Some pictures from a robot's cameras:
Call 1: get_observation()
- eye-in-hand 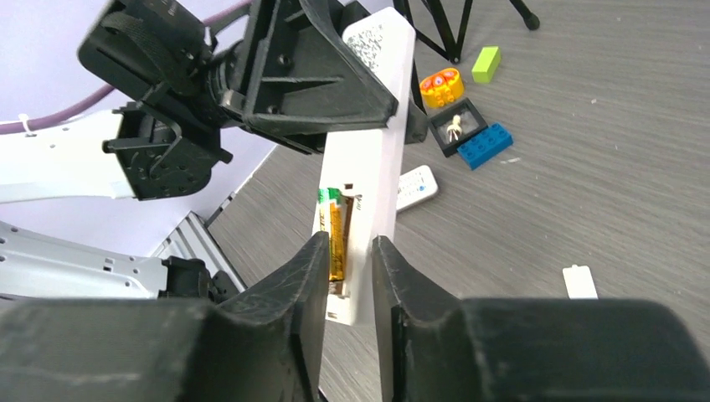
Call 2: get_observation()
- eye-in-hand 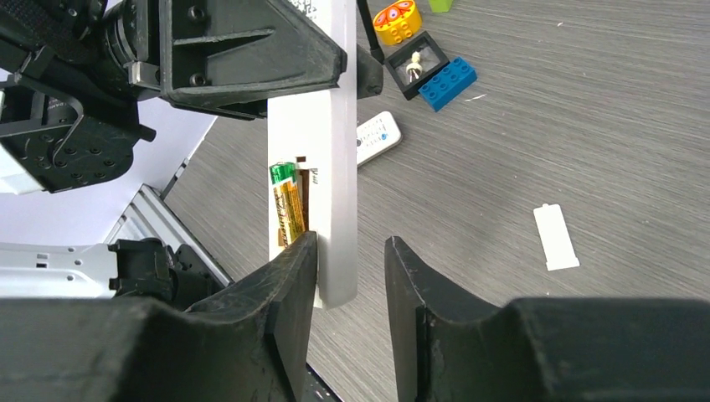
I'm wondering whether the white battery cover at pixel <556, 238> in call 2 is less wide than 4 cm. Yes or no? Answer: Yes
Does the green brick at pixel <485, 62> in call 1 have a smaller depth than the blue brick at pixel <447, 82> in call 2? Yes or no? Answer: No
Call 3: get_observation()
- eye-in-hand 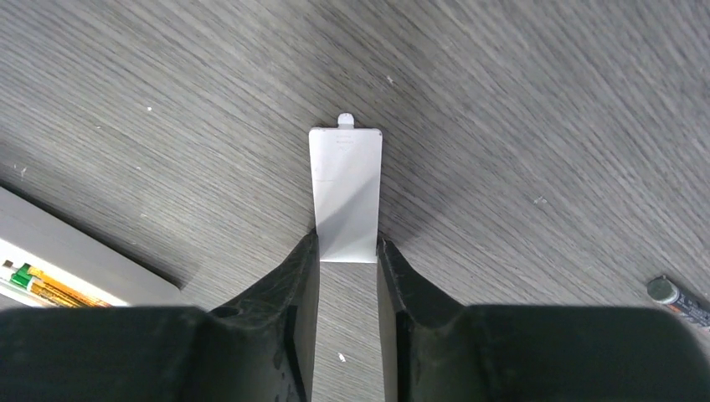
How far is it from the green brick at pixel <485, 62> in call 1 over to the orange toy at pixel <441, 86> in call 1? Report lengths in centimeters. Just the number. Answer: 7.4
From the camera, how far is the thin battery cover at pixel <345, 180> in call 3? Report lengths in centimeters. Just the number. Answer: 13.0
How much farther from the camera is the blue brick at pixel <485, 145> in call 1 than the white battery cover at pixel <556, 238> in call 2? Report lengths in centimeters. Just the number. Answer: 13.0
